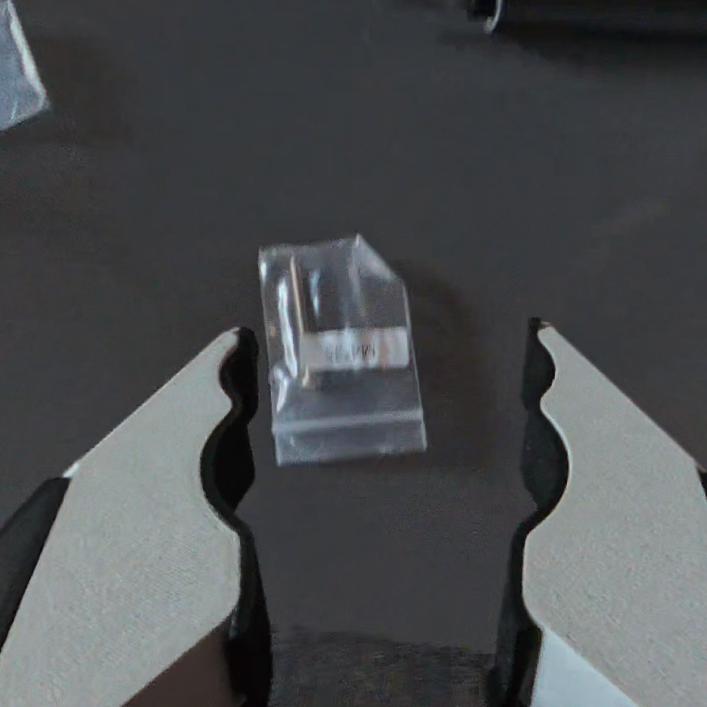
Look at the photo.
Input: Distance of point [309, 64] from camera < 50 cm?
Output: yep
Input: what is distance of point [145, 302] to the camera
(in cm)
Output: 18.3 cm
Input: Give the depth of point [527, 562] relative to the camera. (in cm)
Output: 7.6 cm
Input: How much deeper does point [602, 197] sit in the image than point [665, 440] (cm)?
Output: 11.2 cm
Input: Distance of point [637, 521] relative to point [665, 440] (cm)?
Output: 1.9 cm
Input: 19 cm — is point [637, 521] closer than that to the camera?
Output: yep
